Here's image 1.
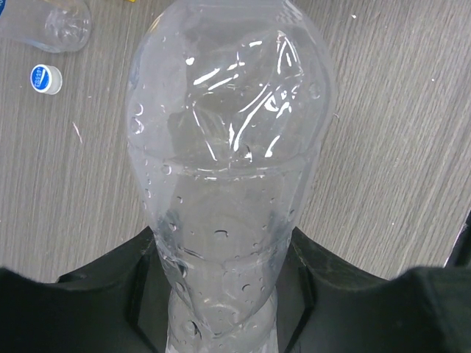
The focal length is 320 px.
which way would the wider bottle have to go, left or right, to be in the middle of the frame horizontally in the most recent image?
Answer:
right
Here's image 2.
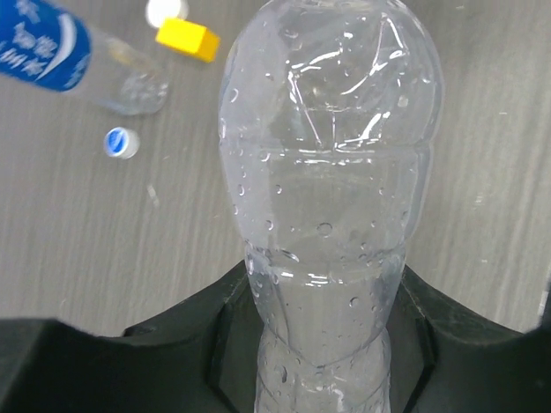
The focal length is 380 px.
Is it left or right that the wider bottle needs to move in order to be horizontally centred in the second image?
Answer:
right
